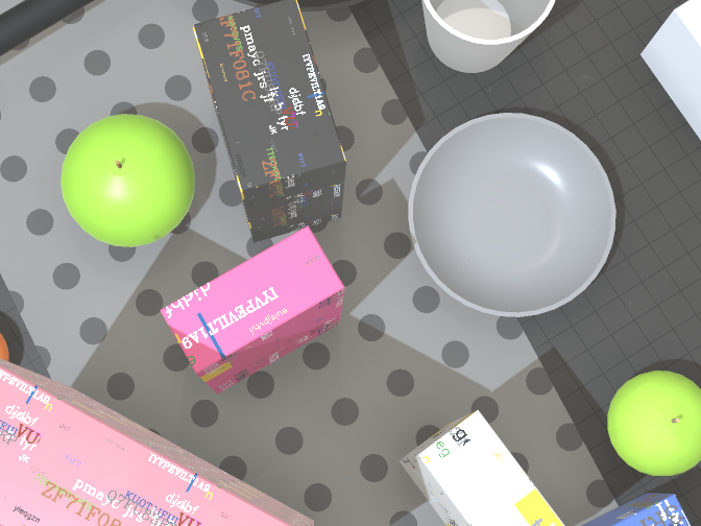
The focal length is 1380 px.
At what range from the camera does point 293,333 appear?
795 millimetres

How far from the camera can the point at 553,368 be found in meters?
0.888

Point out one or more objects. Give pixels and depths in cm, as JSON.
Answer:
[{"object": "box", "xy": [273, 118], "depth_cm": 74.6}, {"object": "bowl", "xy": [511, 214], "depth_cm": 89.9}]

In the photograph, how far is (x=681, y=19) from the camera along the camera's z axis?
0.834 m

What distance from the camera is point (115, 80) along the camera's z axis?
910 mm

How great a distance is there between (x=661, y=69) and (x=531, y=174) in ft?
0.360

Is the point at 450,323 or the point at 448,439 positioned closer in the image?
the point at 448,439

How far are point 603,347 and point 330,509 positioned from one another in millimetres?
205

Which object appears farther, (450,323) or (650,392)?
(450,323)

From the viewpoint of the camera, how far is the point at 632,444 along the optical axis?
32.77 inches

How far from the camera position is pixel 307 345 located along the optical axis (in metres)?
0.885

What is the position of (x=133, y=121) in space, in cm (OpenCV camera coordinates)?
(-13.3, -8.6, 84.0)

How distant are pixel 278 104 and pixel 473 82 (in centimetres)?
21.1

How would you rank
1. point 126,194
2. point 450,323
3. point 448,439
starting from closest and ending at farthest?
point 448,439, point 126,194, point 450,323

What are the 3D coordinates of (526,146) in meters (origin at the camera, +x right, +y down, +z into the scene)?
(0.115, -0.076, 0.899)

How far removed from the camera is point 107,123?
33.01 inches

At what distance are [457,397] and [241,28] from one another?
28.1 cm

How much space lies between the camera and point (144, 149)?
0.828 m
